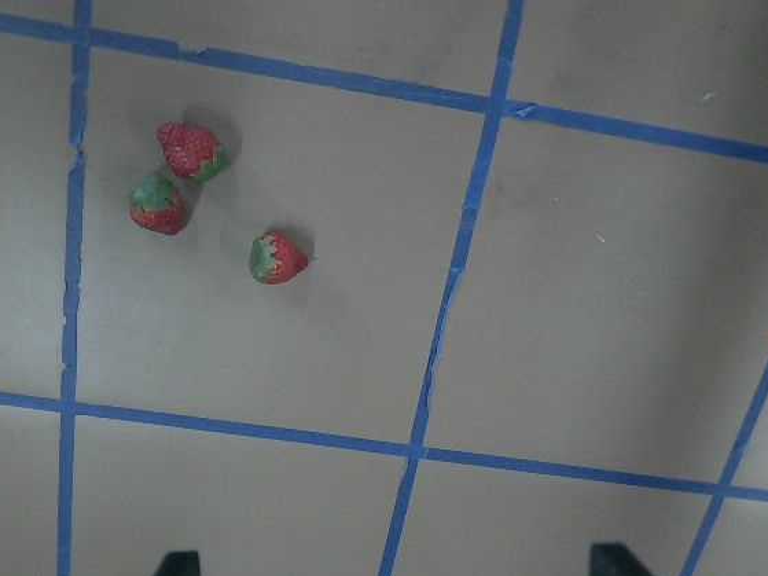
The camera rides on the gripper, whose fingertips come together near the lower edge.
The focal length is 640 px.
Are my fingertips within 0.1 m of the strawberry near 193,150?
No.
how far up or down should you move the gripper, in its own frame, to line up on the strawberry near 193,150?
Up 0.138 m.
